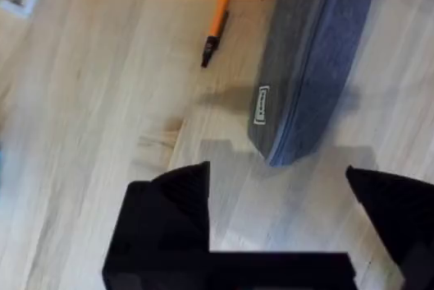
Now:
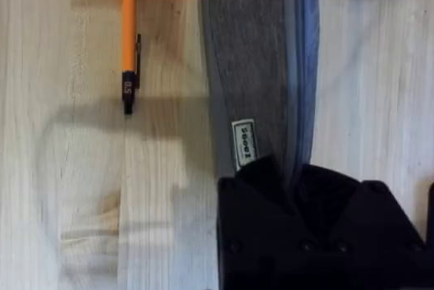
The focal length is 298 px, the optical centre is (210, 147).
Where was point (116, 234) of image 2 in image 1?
[171, 148]
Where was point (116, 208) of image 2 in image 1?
[177, 130]
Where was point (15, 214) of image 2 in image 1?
[117, 114]
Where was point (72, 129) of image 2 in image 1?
[165, 68]
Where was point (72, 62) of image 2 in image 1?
[178, 22]
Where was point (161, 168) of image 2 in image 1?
[214, 112]
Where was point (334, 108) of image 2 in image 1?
[368, 104]
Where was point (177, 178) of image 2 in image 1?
[224, 123]
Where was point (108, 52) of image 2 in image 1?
[203, 20]
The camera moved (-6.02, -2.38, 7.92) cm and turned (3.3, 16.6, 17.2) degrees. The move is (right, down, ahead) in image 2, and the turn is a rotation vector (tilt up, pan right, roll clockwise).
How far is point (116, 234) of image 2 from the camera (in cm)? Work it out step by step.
In image 1: (171, 148)
Lens distortion: small
Corrected for the turn = (171, 148) rotated by (-3.3, -16.6, -17.2) degrees = (83, 192)
Parallax in y = 192 − 234 = -42 px
Pixels from centre = 192 − 147 = 45 px
Depth = (focal length × move down − pixels from centre × move ahead) / parallax = (298 × (-2.38) − 45 × 7.92) / (-42) = (-709.24 − 356.4) / (-42) = -1065.64 / (-42) = 25.4 cm
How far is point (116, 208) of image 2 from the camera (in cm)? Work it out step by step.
In image 1: (177, 130)
Lens distortion: small
Corrected for the turn = (177, 130) rotated by (-3.3, -16.6, -17.2) degrees = (84, 171)
Parallax in y = 171 − 208 = -37 px
Pixels from centre = 171 − 147 = 24 px
Depth = (focal length × move down − pixels from centre × move ahead) / parallax = (298 × (-2.38) − 24 × 7.92) / (-37) = (-709.24 − 190.08) / (-37) = -899.32 / (-37) = 24.3 cm
